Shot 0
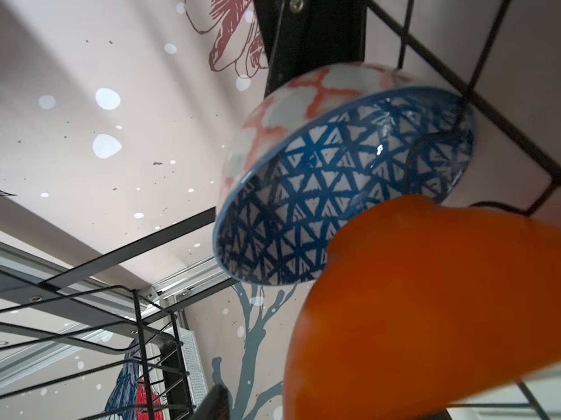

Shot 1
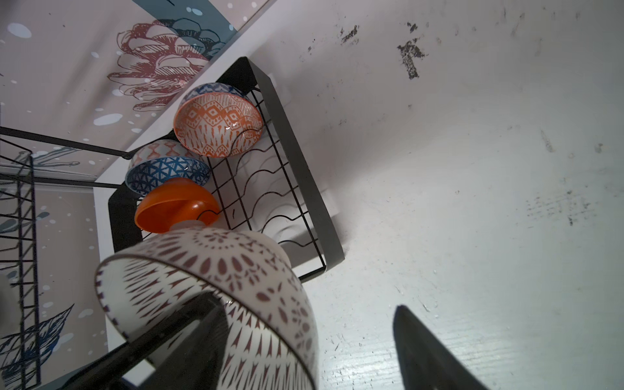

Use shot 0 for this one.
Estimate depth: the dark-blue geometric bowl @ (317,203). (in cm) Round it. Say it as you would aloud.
sixteen centimetres
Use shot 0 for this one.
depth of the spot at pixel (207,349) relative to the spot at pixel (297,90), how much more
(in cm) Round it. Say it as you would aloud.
fifty-one centimetres
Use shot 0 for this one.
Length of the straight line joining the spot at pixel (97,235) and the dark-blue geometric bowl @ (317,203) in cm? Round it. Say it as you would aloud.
forty-four centimetres
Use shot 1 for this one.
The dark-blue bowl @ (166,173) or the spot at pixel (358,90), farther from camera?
the dark-blue bowl @ (166,173)
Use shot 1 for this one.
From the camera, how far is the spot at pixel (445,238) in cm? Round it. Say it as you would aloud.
twenty-four centimetres
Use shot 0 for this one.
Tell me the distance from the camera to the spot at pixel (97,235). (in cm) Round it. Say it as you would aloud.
forty-eight centimetres
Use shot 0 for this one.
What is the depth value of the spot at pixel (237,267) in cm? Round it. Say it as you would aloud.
fourteen centimetres
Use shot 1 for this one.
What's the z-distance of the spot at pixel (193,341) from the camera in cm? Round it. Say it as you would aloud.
seven centimetres
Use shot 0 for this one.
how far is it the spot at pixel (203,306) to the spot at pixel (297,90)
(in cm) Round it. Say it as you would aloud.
sixty-two centimetres
